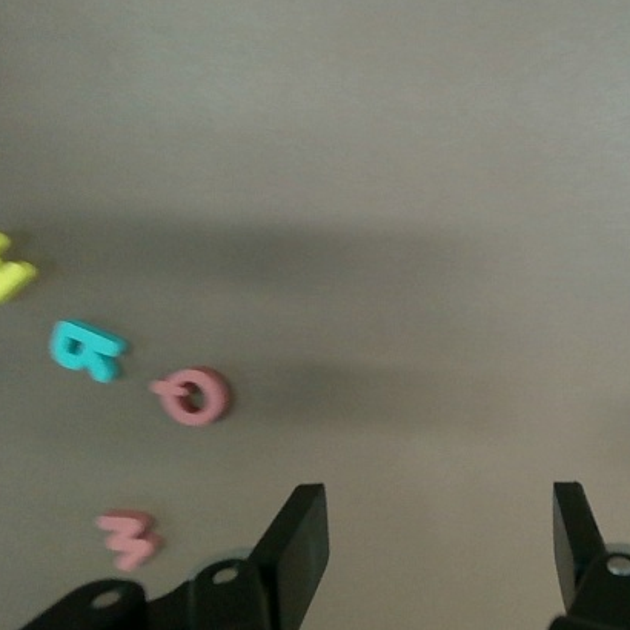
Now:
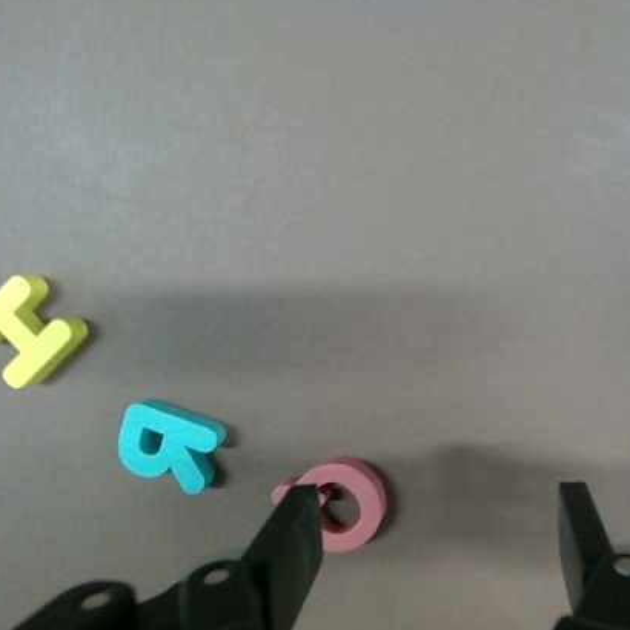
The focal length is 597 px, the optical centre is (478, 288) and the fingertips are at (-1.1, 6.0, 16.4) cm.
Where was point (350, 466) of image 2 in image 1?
[202, 372]
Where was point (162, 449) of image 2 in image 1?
[80, 352]
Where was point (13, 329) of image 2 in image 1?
out of view
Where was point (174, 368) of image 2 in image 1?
[102, 293]
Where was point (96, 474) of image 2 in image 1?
[33, 364]
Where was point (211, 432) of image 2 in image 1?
[115, 344]
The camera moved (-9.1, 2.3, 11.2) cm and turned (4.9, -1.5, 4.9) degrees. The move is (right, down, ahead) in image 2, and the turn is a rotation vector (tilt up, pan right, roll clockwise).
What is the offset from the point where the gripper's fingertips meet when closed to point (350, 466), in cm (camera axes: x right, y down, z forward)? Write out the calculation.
Same point in image 1: (202, 372)
Lens distortion: small
Without the rotation = (202, 372) rotated by (-4.9, 1.5, -4.9) degrees = (226, 446)
Shift in x = 226 − 350 = -124 px
Pixels from centre = 226 − 478 = -252 px
Depth = (focal length × move right − pixels from centre × move ahead) / shift = (597 × (-9.1) − (-252) × 11.2) / (-124) = (-5432.7 − (-2822.4)) / (-124) = -2610.3 / (-124) = 21.1 cm
Right of the camera = (x − centre x) × depth / focal length = (350 − 478) × 21.1 / 597 = -4.5 cm
Down from the camera = (y − centre y) × depth / focal length = (466 − 288) × 21.1 / 597 = 6.3 cm
From the fingertips = (right, down, depth) − fingertips = (-4.5, 6.3, 21.1) − (-1.1, 6.0, 16.4) = (-3.4, 0.3, 4.7) cm
Between the fingers? no
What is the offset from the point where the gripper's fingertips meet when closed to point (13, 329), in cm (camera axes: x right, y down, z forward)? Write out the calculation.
Same point in image 1: out of view, so can't triangulate
Depth ≈ 20.5 cm
Right of the camera ≈ -16.2 cm
Down from the camera ≈ 1.4 cm
From the fingertips = (right, down, depth) − fingertips = (-16.2, 1.4, 20.5) − (-1.1, 6.0, 16.4) = (-15.1, -4.6, 4.1) cm
Between the fingers? no
